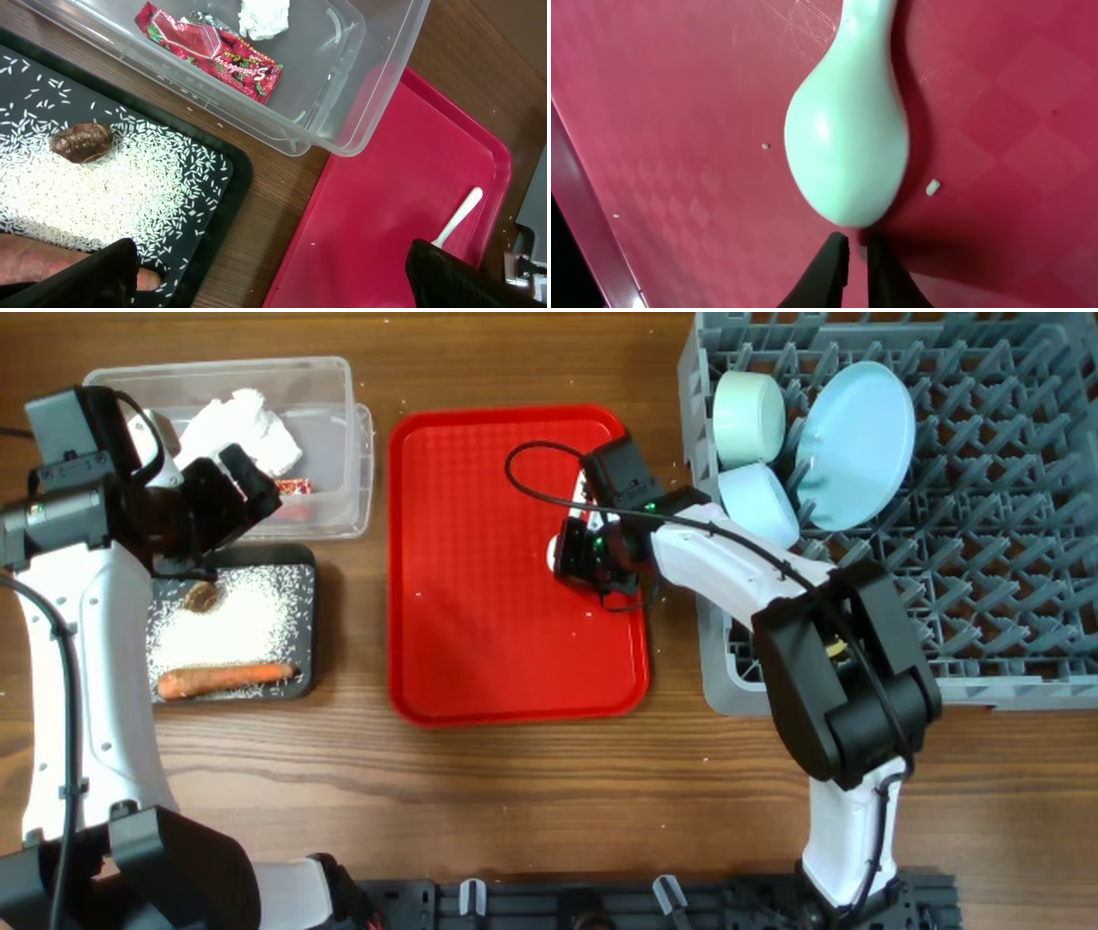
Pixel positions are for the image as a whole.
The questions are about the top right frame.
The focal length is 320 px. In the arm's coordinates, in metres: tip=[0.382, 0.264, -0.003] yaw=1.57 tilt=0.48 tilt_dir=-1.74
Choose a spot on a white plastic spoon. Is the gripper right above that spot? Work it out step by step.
White plastic spoon: at (851, 141)
Spot straight below the gripper: (860, 240)
Offset right in the picture ≈ 0.004 m
Offset up in the picture ≈ 0.038 m
Picture right, in the arm's axes = (cos(yaw), sin(yaw)) = (cos(1.57), sin(1.57)) = (0.001, 1.000)
Picture up, in the arm's axes = (-sin(yaw), cos(yaw)) = (-1.000, 0.001)
Move = offset right × picture right + offset up × picture up = 0.004 × (0.001, 1.000) + 0.038 × (-1.000, 0.001) = (-0.038, 0.004) m
New position = tip + move = (0.382, 0.264) + (-0.038, 0.004) = (0.344, 0.268) m
Distance to move = √((-0.038)² + 0.004²) = 0.038 m
Lined up (within 0.02 m)? 0.038 ≥ 0.02, so no
